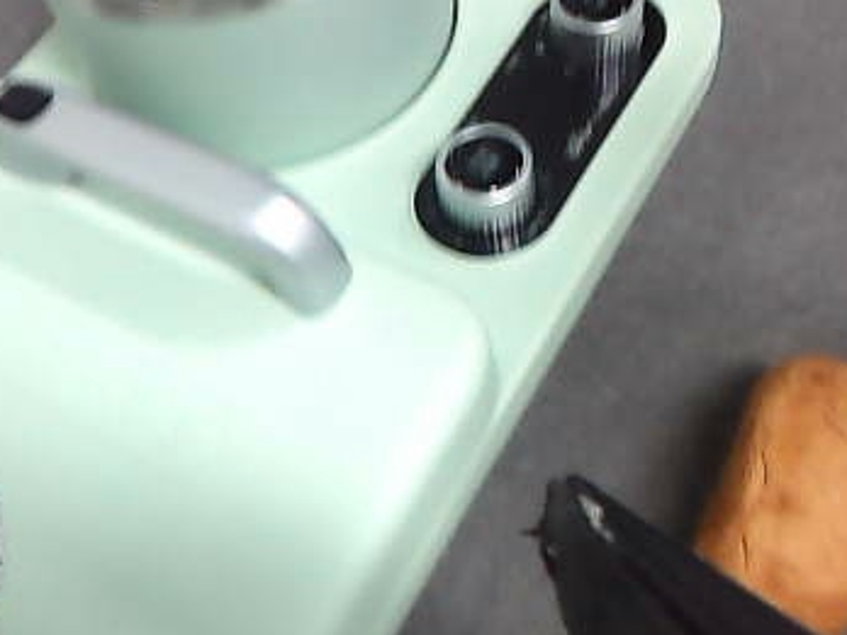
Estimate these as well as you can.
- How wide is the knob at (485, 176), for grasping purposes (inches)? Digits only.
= 1.3
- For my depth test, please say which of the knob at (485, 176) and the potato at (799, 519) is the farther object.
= knob
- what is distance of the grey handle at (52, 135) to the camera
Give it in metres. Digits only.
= 0.361
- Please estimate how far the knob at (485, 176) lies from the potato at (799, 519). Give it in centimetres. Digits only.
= 14.3
